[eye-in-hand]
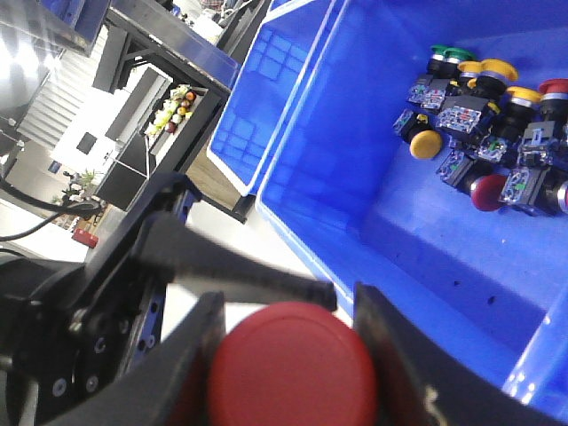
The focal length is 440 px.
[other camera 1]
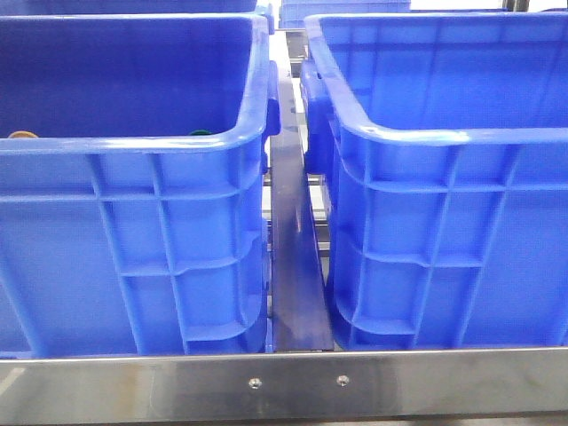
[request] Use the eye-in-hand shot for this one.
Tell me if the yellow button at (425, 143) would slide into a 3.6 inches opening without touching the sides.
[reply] Yes.
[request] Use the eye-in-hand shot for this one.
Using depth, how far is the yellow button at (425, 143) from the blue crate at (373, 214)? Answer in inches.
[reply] 4.9 inches.
